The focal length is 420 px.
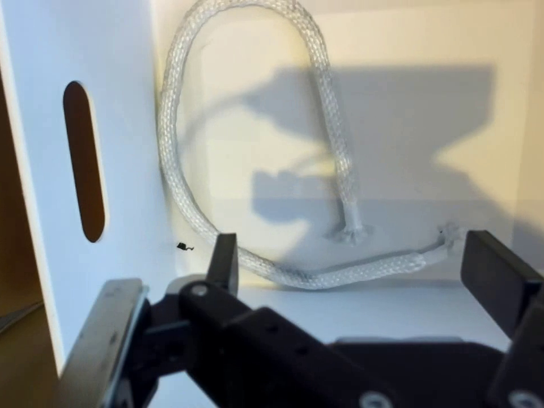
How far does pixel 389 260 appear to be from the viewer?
361 mm

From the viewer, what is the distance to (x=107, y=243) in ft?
0.913

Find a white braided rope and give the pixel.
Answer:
(369, 271)

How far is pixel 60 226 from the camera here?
0.230m

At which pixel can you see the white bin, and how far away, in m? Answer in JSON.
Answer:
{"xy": [43, 63], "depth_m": 0.218}

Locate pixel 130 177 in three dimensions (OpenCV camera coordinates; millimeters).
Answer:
(-105, -20, 310)

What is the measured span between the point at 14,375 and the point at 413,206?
35.5 centimetres

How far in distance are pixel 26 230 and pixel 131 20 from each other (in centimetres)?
16.8

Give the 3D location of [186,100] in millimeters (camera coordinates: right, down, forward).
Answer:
(-72, -87, 351)

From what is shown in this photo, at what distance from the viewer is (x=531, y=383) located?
73 mm

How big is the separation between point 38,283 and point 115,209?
8.0 centimetres

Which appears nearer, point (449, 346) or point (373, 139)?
point (449, 346)

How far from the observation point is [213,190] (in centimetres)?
36.9

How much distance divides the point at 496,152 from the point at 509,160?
0.012m

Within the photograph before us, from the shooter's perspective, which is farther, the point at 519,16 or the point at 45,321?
the point at 45,321

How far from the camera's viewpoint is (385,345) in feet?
0.305

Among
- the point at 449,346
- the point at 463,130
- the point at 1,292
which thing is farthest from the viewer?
the point at 463,130

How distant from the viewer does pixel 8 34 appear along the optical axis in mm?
194

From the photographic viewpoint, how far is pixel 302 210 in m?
0.362
